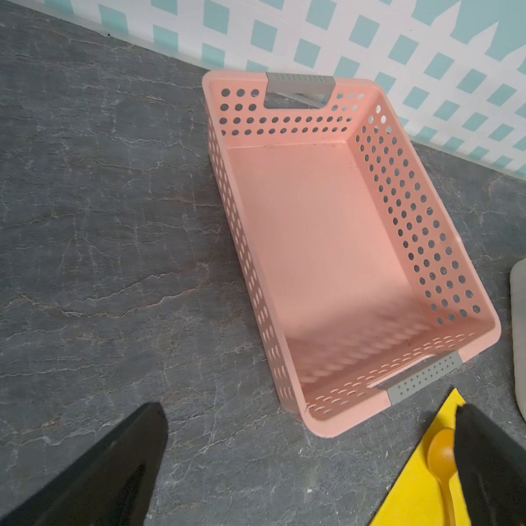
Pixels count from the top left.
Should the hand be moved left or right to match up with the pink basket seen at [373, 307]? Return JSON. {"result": "right"}
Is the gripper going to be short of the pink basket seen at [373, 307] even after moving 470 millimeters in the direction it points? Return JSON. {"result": false}
